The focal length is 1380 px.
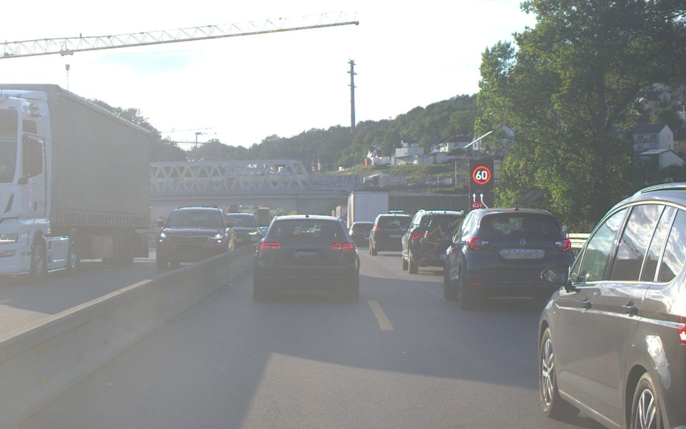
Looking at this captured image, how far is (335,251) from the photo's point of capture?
828 inches

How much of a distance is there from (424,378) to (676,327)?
5631 mm

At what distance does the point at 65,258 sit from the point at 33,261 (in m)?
1.75

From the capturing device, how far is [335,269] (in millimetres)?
20907

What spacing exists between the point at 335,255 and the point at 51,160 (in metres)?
8.23

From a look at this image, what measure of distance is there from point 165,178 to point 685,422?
37.4 metres

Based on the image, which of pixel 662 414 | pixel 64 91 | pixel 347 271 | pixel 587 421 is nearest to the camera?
pixel 662 414

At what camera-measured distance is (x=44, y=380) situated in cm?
992

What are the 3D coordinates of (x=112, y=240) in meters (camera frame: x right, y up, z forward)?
(-5.72, -0.63, 34.15)

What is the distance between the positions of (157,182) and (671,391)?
35.3 m

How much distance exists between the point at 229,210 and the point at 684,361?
32248 millimetres

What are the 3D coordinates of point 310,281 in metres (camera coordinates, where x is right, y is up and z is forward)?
(-0.48, -1.00, 20.94)

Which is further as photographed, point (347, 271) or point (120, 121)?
point (120, 121)

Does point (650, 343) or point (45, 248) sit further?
point (45, 248)

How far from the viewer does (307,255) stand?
21.2 m

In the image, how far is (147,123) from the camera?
129 feet

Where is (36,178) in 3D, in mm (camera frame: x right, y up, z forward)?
(-5922, 687, 26565)

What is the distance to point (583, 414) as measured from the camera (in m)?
9.09

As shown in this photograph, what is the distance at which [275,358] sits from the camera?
44.8ft

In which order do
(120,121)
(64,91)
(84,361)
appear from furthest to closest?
(120,121)
(64,91)
(84,361)

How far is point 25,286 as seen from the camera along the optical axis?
26138 mm

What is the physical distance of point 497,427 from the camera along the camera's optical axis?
31.2ft

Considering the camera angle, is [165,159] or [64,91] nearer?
[64,91]
